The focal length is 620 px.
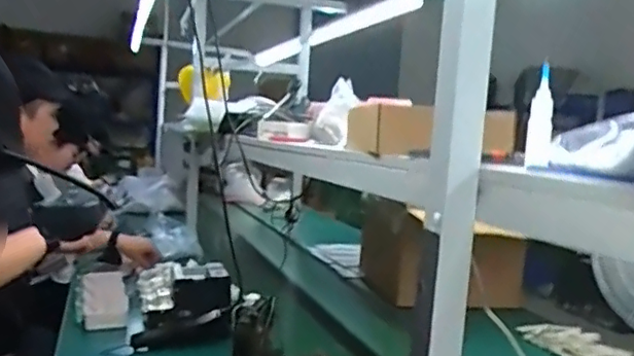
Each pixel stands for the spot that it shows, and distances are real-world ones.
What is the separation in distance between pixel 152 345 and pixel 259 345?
23.8 cm

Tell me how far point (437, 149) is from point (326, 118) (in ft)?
3.33

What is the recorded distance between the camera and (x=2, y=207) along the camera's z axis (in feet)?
1.88

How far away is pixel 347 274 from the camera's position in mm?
2053

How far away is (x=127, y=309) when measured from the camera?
1450mm

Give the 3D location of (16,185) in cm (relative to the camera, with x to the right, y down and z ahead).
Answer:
(-26.2, 0.7, 53.8)

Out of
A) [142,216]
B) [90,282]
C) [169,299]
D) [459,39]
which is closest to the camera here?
[459,39]

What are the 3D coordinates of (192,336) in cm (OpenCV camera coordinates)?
(-25.8, 33.1, 128.0)

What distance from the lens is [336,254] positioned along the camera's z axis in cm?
218.8

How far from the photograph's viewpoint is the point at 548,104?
2.159 ft

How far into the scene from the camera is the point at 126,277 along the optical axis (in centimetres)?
168.5

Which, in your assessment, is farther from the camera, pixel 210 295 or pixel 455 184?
pixel 210 295

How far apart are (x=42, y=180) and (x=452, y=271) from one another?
397 mm

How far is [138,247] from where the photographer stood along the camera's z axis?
1.70m

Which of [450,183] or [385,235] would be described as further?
[385,235]

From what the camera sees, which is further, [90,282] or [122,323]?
[90,282]

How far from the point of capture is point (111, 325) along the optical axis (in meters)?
1.37

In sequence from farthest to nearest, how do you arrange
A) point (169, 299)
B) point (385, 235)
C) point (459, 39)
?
point (385, 235) → point (169, 299) → point (459, 39)

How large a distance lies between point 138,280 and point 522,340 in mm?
999

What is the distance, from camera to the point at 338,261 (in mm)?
2145

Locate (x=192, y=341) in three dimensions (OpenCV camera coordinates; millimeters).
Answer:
(-258, 339, 1279)

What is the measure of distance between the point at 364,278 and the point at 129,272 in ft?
2.42

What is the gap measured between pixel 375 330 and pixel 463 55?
1.50 meters
